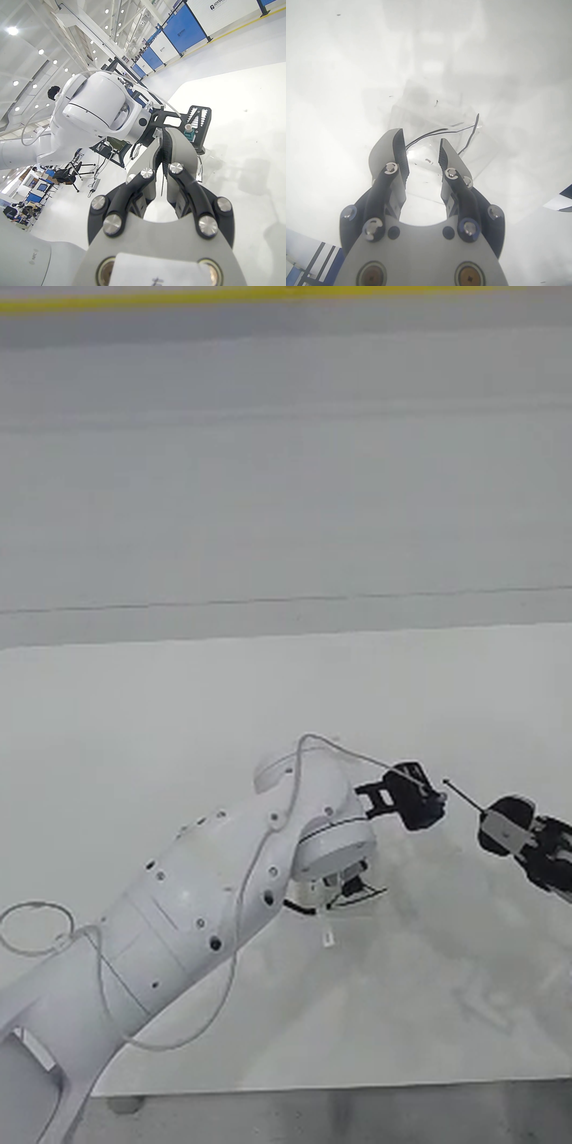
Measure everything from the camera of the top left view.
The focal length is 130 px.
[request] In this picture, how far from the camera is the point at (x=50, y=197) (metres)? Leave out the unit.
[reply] 5.09
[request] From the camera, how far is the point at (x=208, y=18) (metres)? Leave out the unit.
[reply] 2.60
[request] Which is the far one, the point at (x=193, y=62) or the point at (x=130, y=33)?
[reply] point at (x=130, y=33)
